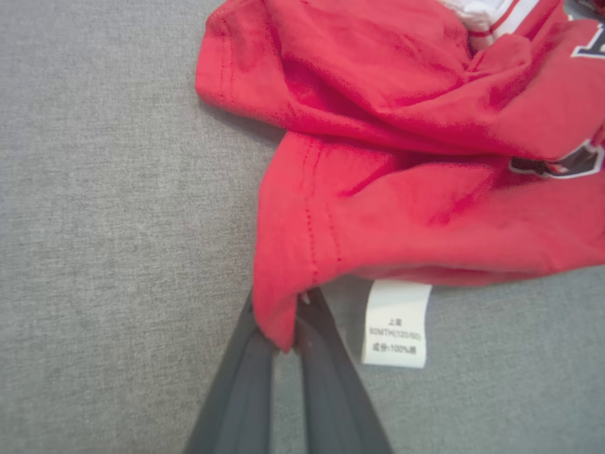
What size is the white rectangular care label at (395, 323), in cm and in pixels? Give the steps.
Physical size ≈ 3.0 cm
Endpoints: (393, 366), (399, 281)
Size in pixels = √((399 - 393)² + (366 - 281)²) = 85 px
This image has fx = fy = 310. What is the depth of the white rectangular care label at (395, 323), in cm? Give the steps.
Depth = focal length × physical size / size in pixels = 310 × 3.0 / 85 = 10.9 cm
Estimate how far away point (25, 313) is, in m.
0.105
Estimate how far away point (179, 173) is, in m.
0.136
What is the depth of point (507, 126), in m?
0.112
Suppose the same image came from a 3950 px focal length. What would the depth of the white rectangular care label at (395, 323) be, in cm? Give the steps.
Depth = focal length × physical size / size in pixels = 3950 × 3.0 / 85 = 139.4 cm
